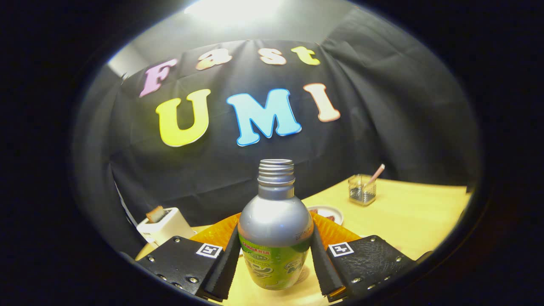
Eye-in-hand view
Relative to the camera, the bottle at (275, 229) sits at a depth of 0.085 m.
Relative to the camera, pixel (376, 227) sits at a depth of 0.233 m.
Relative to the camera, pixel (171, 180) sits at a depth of 0.484 m.
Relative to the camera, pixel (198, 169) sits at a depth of 0.523 m.
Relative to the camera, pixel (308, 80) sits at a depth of 0.714 m.
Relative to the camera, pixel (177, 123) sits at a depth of 0.501 m.
